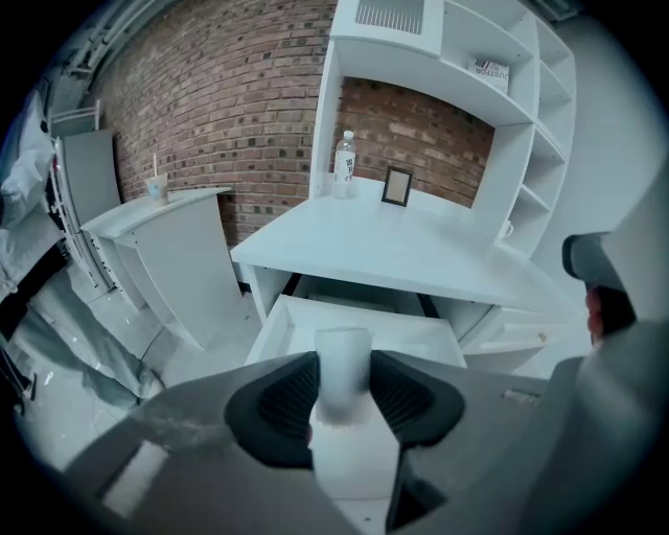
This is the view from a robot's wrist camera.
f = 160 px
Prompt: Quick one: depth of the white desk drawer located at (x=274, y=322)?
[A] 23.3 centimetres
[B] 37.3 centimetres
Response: [A] 23.3 centimetres

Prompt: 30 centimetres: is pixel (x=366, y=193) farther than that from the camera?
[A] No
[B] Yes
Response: [B] Yes

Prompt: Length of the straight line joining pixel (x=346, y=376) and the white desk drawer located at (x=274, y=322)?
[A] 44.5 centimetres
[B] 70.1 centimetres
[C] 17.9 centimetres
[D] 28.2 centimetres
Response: [C] 17.9 centimetres

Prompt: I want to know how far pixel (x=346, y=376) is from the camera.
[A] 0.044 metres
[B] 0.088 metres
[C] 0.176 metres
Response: [B] 0.088 metres

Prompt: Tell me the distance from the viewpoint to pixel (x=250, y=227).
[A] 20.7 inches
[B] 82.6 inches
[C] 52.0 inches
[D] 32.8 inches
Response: [D] 32.8 inches

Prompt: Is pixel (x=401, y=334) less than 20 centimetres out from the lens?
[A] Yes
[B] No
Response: [B] No

